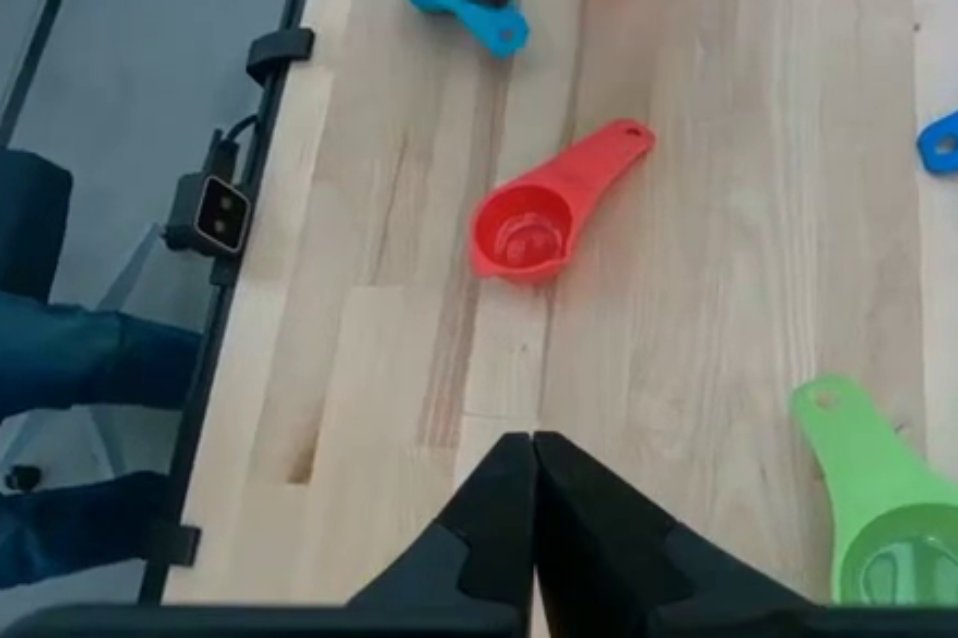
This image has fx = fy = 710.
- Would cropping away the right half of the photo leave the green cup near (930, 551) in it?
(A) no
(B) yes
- A
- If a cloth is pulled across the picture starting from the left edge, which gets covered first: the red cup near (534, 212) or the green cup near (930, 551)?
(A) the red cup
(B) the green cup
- A
